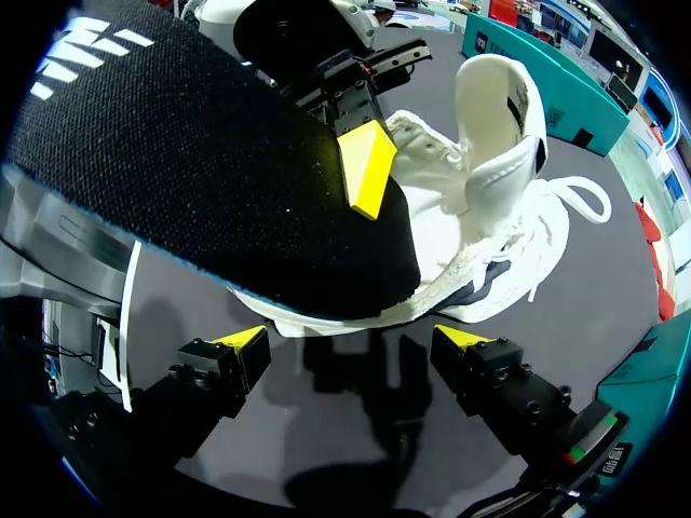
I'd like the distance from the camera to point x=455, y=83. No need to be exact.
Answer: 31 cm
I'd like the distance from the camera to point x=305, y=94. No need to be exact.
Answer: 12 cm
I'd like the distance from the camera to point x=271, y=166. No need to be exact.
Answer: 6 cm
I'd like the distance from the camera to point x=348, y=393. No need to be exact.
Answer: 16 cm
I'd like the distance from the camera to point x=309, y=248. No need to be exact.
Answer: 7 cm
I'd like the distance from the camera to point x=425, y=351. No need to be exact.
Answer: 16 cm
